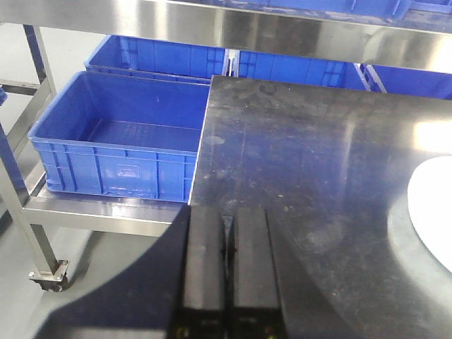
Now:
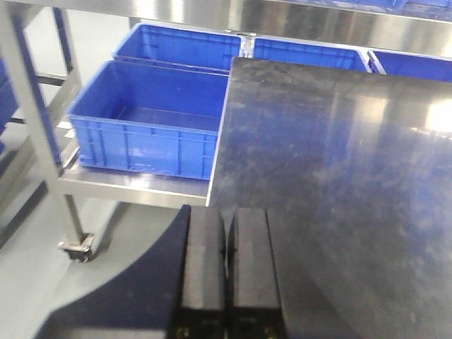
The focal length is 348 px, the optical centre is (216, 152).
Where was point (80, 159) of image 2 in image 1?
[47, 184]
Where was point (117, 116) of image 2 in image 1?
[90, 132]
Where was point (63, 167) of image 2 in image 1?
[29, 193]
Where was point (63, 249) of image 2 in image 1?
[34, 280]
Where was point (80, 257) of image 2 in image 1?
[54, 287]
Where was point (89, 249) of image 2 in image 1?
[63, 278]
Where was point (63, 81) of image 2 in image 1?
[35, 90]
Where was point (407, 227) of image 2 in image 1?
[430, 313]
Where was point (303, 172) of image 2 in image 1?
[296, 234]
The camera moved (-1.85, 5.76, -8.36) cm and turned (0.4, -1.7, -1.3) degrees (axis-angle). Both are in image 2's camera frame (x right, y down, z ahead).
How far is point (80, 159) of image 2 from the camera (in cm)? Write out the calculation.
Same point in image 1: (47, 184)
Lens distortion: small
With the camera's turn undone = (47, 184) rotated by (-0.4, 1.7, 1.3) degrees = (59, 182)
Shift in y = 182 - 159 = 23 px
Pixels from centre = 182 - 152 = 30 px
Depth = (focal length * move down - pixels from centre * move ahead) / shift = (348 * 5.76 - 30 * (-8.36)) / 23 = (2004.48 - (-250.8)) / 23 = 2255.28 / 23 = 98.1 cm
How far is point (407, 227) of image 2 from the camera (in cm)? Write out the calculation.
Same point in image 1: (430, 313)
Lens distortion: small
With the camera's turn undone = (430, 313) rotated by (-0.4, 1.7, 1.3) degrees = (441, 324)
Shift in y = 324 - 227 = 97 px
Pixels from centre = 324 - 152 = 172 px
Depth = (focal length * move down - pixels from centre * move ahead) / shift = (348 * 5.76 - 172 * (-8.36)) / 97 = (2004.48 - (-1437.92)) / 97 = 3442.4 / 97 = 35.5 cm
